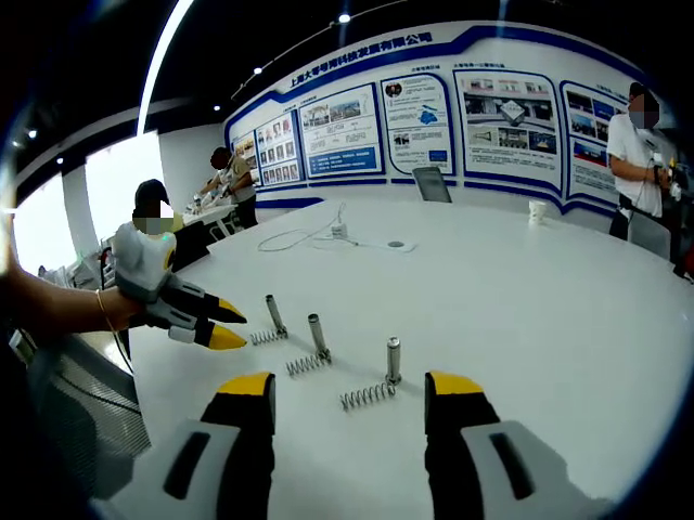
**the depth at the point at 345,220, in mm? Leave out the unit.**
816

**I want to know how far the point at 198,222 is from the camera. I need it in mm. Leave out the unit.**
618

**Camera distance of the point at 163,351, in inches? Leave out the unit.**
10.1

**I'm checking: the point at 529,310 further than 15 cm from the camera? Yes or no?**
Yes.

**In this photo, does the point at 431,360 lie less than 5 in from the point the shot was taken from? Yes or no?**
No.

